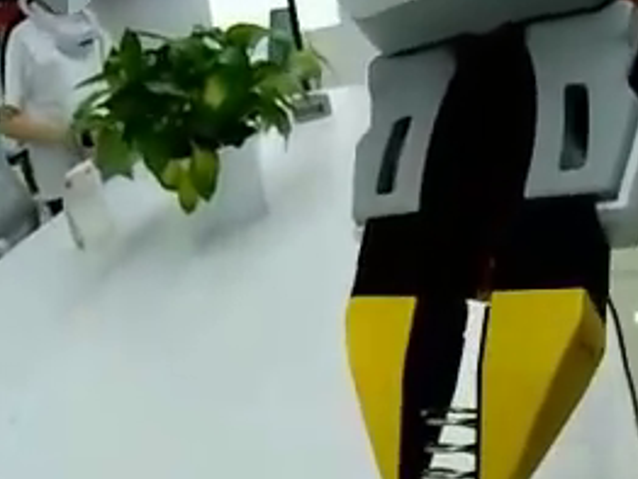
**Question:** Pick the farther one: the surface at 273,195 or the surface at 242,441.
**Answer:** The surface at 273,195

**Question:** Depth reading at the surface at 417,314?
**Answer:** 11.3 cm

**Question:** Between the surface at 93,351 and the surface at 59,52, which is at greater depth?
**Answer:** The surface at 59,52

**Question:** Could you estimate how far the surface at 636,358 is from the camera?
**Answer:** 132.3 cm

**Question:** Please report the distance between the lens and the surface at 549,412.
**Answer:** 8.6 cm

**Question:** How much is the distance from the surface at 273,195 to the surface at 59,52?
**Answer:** 96.8 cm

